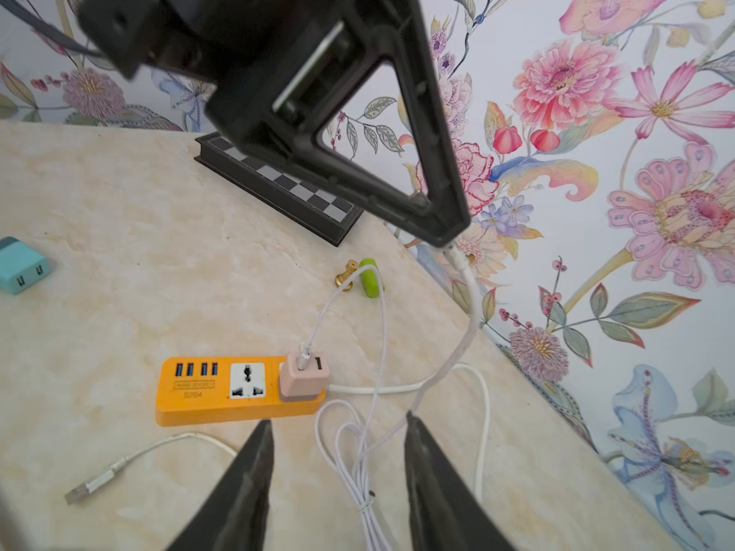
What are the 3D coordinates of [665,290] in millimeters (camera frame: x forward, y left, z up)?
(430, -374, -17)

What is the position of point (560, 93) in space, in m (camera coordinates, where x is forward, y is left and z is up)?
(0.452, -0.267, 0.238)

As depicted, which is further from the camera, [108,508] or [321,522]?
[321,522]

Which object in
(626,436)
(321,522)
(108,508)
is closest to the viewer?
(108,508)

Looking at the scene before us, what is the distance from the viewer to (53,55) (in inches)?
17.30

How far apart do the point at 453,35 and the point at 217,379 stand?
60.7 centimetres

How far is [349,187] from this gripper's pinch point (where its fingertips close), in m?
0.074

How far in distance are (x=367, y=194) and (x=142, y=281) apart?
373mm

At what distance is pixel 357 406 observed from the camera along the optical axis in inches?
14.57

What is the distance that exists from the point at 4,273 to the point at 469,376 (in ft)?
1.863

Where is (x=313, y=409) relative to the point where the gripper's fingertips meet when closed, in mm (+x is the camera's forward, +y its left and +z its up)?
(238, 52, -87)

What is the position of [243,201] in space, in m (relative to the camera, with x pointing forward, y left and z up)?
(0.534, 0.226, 0.125)

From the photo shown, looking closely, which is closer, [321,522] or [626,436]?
[321,522]

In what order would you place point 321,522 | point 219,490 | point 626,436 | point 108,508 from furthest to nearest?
point 626,436
point 321,522
point 108,508
point 219,490

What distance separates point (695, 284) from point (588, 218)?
0.130 meters

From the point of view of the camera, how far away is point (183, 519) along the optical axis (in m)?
0.239

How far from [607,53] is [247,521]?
57.0 cm

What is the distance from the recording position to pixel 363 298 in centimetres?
49.7

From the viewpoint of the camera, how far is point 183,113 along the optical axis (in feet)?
2.043

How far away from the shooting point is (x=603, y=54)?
414 mm

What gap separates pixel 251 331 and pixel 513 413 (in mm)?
387

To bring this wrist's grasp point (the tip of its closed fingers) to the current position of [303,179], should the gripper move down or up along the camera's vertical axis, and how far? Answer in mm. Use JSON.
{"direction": "up", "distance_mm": 75}

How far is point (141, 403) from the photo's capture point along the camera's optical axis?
0.274 m

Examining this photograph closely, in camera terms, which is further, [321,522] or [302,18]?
[321,522]

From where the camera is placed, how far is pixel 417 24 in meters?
0.080

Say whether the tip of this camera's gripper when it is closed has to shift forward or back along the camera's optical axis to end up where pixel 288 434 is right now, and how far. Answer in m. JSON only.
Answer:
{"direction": "forward", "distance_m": 0.219}

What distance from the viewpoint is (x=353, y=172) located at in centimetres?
9.8
